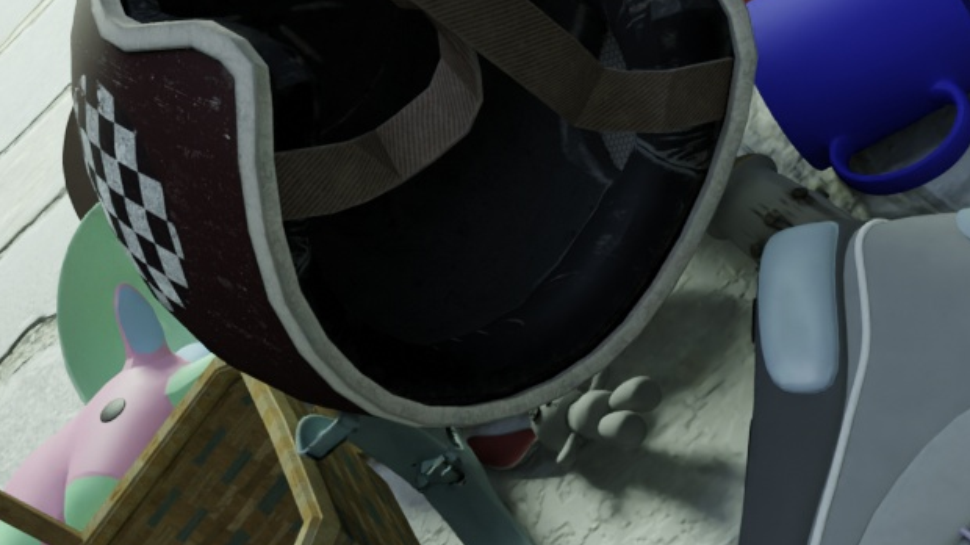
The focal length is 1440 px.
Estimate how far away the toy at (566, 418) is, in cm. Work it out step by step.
Opposite edges: (469, 445), (662, 396)
Actual size ≈ 8.7 cm
Size in the image = √((662 - 469)² + (445 - 396)²) = 199 px
Depth = focal length × actual size / size in the image = 1440 × 8.7 / 199 = 63.0 cm
